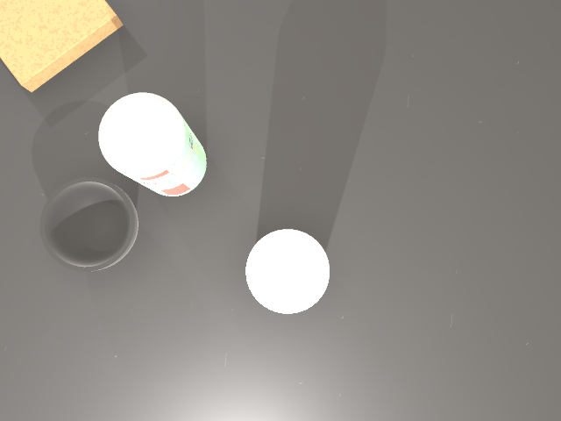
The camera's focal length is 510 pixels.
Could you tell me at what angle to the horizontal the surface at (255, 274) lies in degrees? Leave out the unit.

59

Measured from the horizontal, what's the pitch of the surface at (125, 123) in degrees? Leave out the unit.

0

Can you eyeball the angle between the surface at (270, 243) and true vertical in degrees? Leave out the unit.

31

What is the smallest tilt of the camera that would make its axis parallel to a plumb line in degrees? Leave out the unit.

6

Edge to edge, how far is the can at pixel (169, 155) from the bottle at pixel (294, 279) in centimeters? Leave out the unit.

8.7

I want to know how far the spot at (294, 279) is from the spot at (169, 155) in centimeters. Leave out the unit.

13.4

